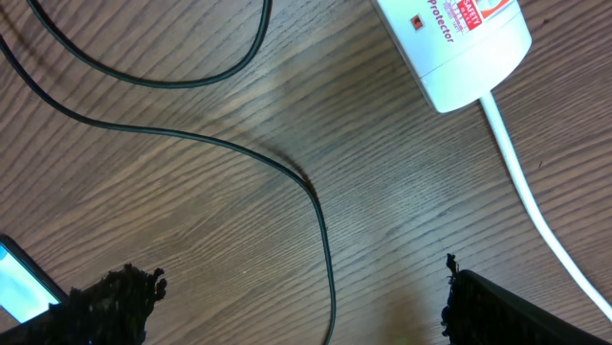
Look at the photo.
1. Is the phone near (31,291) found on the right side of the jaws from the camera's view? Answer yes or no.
No
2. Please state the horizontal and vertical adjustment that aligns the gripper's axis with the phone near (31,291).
0.289 meters to the left, 0.180 meters down
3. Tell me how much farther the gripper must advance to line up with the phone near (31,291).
0.169 meters
